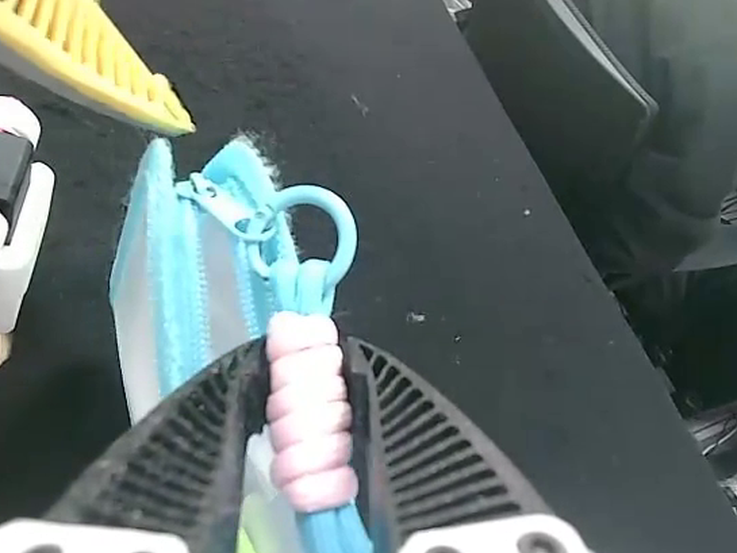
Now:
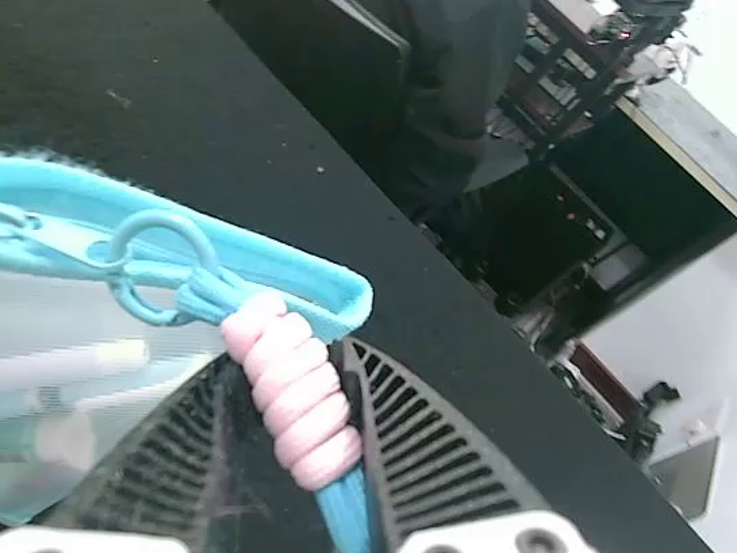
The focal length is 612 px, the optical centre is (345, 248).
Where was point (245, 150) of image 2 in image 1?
[458, 177]
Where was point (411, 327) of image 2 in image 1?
[579, 399]
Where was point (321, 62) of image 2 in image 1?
[554, 104]
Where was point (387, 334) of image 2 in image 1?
[551, 398]
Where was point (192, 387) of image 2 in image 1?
on the gripper
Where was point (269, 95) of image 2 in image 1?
[495, 128]
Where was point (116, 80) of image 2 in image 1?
[361, 87]
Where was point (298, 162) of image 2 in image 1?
[505, 201]
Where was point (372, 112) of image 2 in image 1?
[594, 165]
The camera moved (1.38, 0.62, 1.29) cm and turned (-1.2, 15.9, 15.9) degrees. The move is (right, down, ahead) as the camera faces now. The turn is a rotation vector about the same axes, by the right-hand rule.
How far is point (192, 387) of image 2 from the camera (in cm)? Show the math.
Match in image 1: it moves with the camera, so can't triangulate
Estimated depth ≈ 11.0 cm
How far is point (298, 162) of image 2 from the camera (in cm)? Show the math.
Match in image 1: (505, 201)
Lens distortion: small
Without the rotation = (505, 201) rotated by (1.2, -15.9, -15.9) degrees = (314, 172)
Disparity in x = 314 - 298 = 16 px
Pixels from centre = 314 - 345 = -31 px
Depth = (focal length × move right - pixels from centre × move ahead) / disparity = (612 × 1.38 - (-31) × 1.29) / 16 = (844.56 - (-39.99)) / 16 = 884.55 / 16 = 55.3 cm
